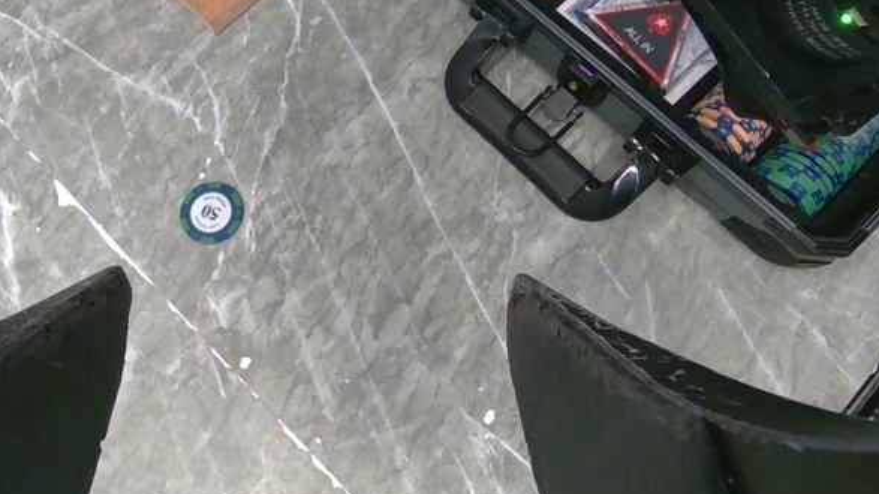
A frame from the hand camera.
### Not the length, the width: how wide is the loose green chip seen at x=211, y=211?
approx. 0.040 m

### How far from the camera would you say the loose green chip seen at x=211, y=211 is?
approx. 0.407 m

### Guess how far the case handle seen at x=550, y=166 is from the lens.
approx. 0.380 m

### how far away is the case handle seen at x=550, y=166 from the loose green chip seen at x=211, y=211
approx. 0.208 m

